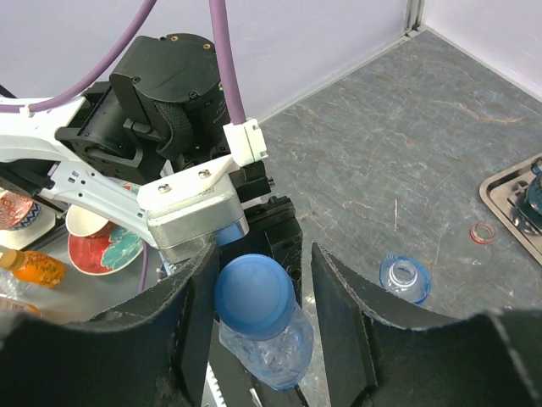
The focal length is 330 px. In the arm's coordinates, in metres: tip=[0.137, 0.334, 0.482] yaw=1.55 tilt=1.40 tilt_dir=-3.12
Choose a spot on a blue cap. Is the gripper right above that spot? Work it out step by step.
Blue cap: pixel (255, 298)
Going straight down, the gripper lands at: (333, 357)
Gap right in the picture ≈ -0.002 m
Gap up in the picture ≈ -0.024 m (measured parallel to the ground, though from here the point appears above the landing spot)
Picture right, in the arm's axes = (cos(yaw), sin(yaw)) = (cos(1.55), sin(1.55)) = (0.021, 1.000)
Picture up, in the arm's axes = (-sin(yaw), cos(yaw)) = (-1.000, 0.021)
Move = gap right × picture right + gap up × picture up = -0.002 × (0.021, 1.000) + (-0.024) × (-1.000, 0.021) = (0.024, -0.003) m
Goal = tip + move = (0.137, 0.334) + (0.024, -0.003) = (0.161, 0.331) m
Distance to move = √(0.024² + (-0.003)²) = 0.024 m
Lined up (within 0.02 m)? 0.024 ≥ 0.02, so no
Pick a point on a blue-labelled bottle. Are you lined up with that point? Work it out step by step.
Blue-labelled bottle: pixel (266, 330)
Going straight down, the gripper lands at: (333, 357)
Gap right in the picture ≈ 0.002 m
Gap up in the picture ≈ -0.035 m (measured parallel to the ground, though from here the point appears above the landing spot)
Picture right, in the arm's axes = (cos(yaw), sin(yaw)) = (cos(1.55), sin(1.55)) = (0.021, 1.000)
Picture up, in the arm's axes = (-sin(yaw), cos(yaw)) = (-1.000, 0.021)
Move = gap right × picture right + gap up × picture up = 0.002 × (0.021, 1.000) + (-0.035) × (-1.000, 0.021) = (0.035, 0.001) m
Goal = tip + move = (0.137, 0.334) + (0.035, 0.001) = (0.172, 0.335) m
Distance to move = √(0.035² + 0.001²) = 0.035 m
Lined up (within 0.02 m)? 0.035 ≥ 0.02, so no
